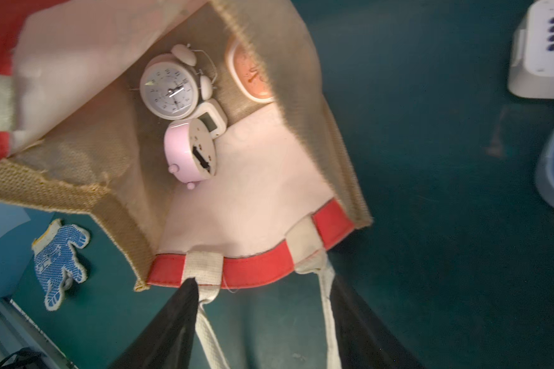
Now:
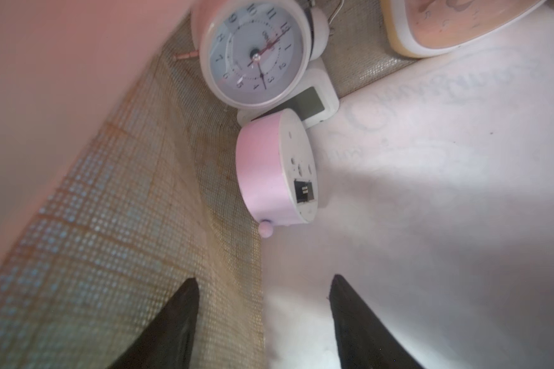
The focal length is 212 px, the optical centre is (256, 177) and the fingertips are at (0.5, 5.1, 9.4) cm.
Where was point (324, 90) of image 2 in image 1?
[214, 115]
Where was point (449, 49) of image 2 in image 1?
[269, 99]
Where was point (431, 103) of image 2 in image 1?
[267, 126]
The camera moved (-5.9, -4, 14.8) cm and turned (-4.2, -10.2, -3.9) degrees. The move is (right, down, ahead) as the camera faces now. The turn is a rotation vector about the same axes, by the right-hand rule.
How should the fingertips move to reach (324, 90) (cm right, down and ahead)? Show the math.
In image 1: (214, 115)
Lens distortion: small
Without the rotation = (214, 115) rotated by (4.2, 10.2, 3.9) degrees = (257, 97)
Disparity in x = 257 - 324 = -67 px
Pixels from centre = 257 - 256 = 1 px
Depth = (focal length * move right - pixels from centre * move ahead) / disparity = (212 * (-5.9) - 1 * 14.8) / (-67) = (-1250.8 - 14.8) / (-67) = -1265.6 / (-67) = 18.9 cm
Right of the camera: about 6.0 cm
Down from the camera: about -7.2 cm
From the fingertips = (right, down, depth) - fingertips = (6.0, -7.2, 18.9) - (0.5, 5.1, 9.4) = (5.5, -12.3, 9.5) cm
If I closed now, would that point be between the fingertips? no
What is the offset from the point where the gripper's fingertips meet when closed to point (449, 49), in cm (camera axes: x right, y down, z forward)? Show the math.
In image 1: (269, 99)
Lens distortion: small
Without the rotation = (269, 99) rotated by (4.2, 10.2, 3.9) degrees = (315, 81)
Disparity in x = 315 - 449 = -134 px
Pixels from centre = 315 - 256 = 59 px
Depth = (focal length * move right - pixels from centre * move ahead) / disparity = (212 * (-5.9) - 59 * 14.8) / (-134) = (-1250.8 - 873.2) / (-134) = -2124 / (-134) = 15.9 cm
Right of the camera: about 14.6 cm
Down from the camera: about -9.1 cm
From the fingertips = (right, down, depth) - fingertips = (14.6, -9.1, 15.9) - (0.5, 5.1, 9.4) = (14.1, -14.2, 6.5) cm
If I closed now, would that point be between the fingertips? no
